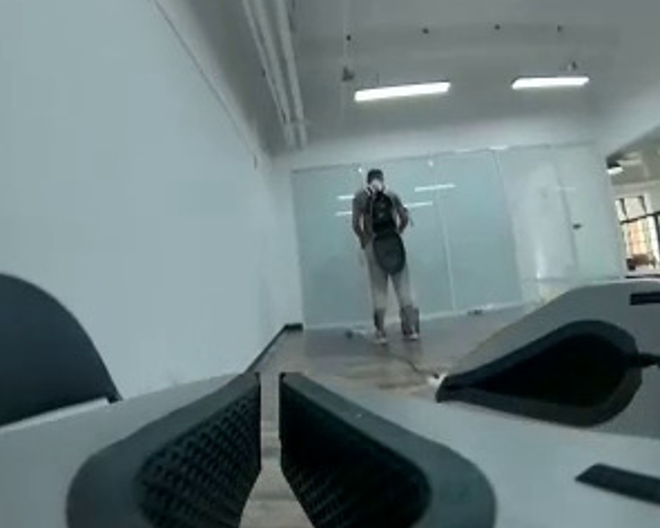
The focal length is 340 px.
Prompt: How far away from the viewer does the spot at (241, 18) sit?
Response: Around 8.3ft.

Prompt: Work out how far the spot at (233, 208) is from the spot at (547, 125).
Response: Around 17.3ft.

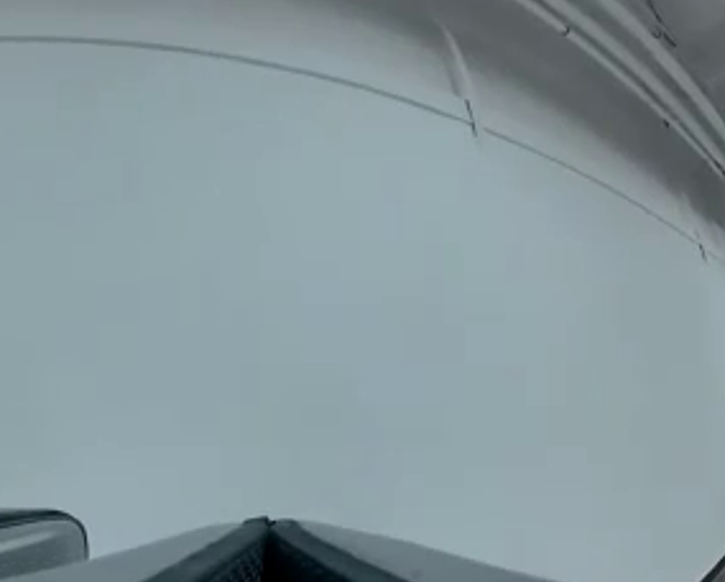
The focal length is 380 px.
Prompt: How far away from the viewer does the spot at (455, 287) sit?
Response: Around 3.6ft.

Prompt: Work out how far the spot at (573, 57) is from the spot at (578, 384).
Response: Around 7.3ft.

